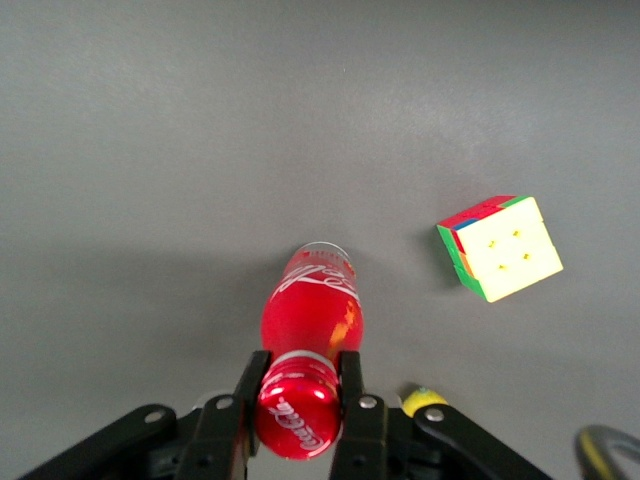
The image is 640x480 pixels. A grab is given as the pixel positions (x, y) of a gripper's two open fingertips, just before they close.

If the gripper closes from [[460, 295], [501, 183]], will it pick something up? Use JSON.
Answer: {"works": true}

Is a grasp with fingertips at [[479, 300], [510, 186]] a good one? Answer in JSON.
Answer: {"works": true}

